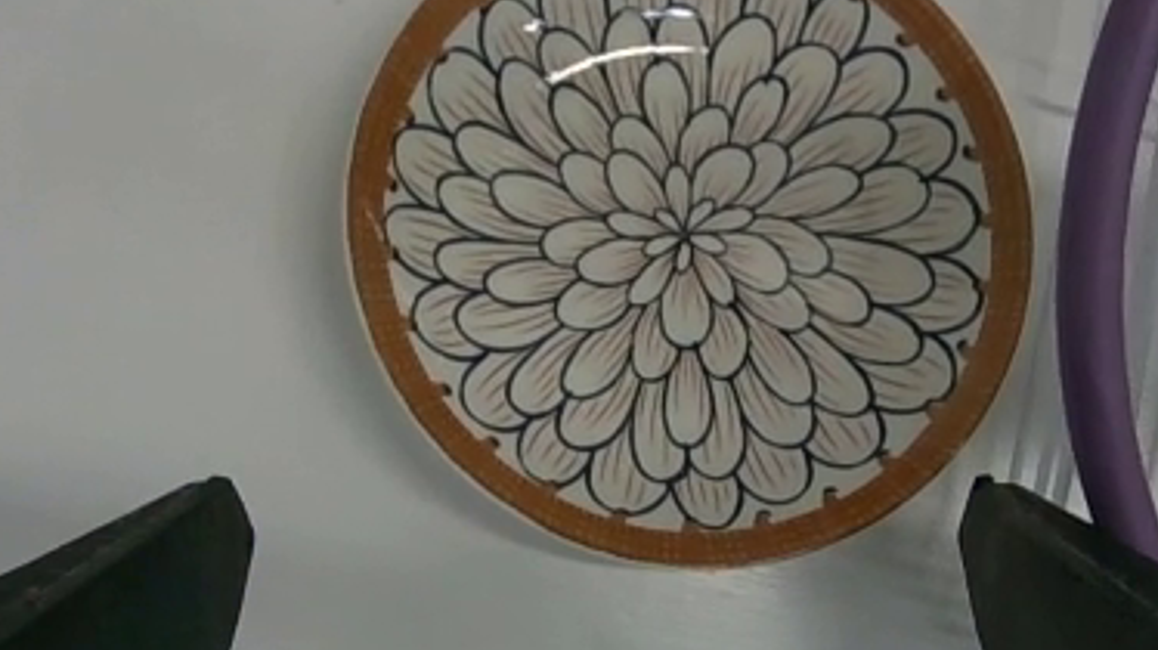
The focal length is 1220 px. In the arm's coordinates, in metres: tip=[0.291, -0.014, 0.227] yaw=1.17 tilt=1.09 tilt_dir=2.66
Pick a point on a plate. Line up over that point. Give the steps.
Plate: at (692, 221)
Going straight down, the gripper lands at: (515, 569)
Offset right in the image ~ 0.053 m
Offset up in the image ~ 0.108 m
Image right, in the arm's axes = (cos(yaw), sin(yaw)) = (cos(1.17), sin(1.17)) = (0.390, 0.921)
Image up, in the arm's axes = (-sin(yaw), cos(yaw)) = (-0.921, 0.390)
Move = offset right * image right + offset up * image up = 0.053 * (0.390, 0.921) + 0.108 * (-0.921, 0.390) = (-0.079, 0.091) m
Target = tip + move = (0.291, -0.014) + (-0.079, 0.091) = (0.212, 0.077) m
Distance to move = sqrt((-0.079)**2 + 0.091**2) = 0.121 m
Already lined up (within 0.02 m)? 0.121 >= 0.02, so no
